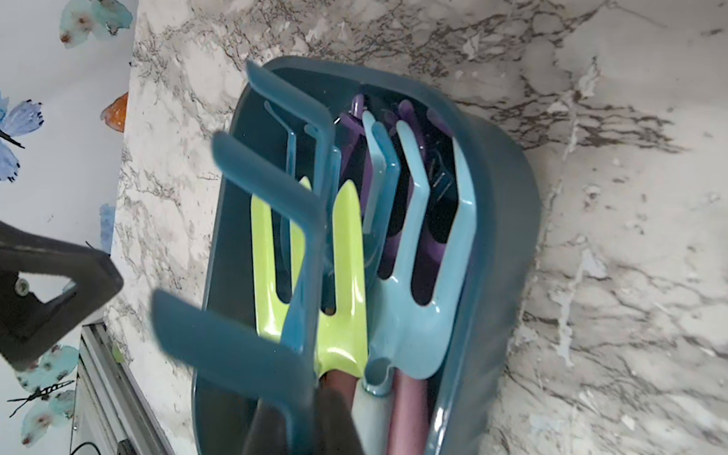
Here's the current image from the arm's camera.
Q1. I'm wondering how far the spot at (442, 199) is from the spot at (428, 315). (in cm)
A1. 5.0 centimetres.

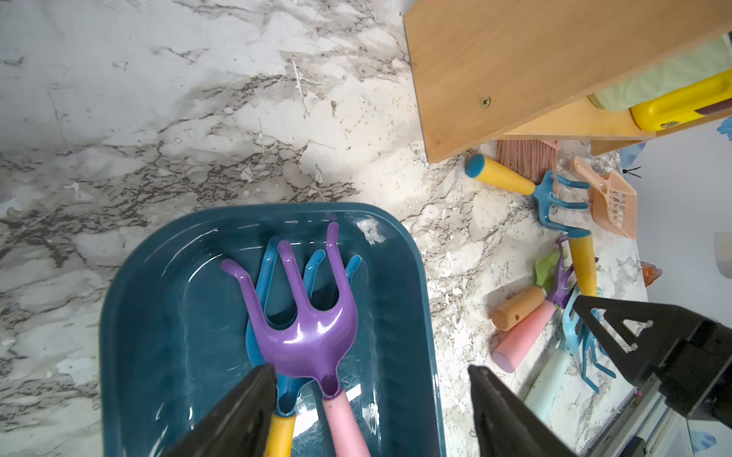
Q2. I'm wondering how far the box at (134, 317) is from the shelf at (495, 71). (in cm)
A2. 27.4 centimetres.

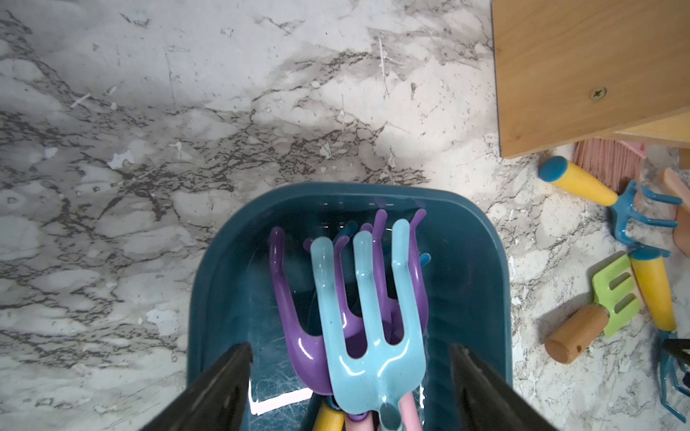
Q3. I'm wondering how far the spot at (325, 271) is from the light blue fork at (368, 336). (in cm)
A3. 3.9 centimetres.

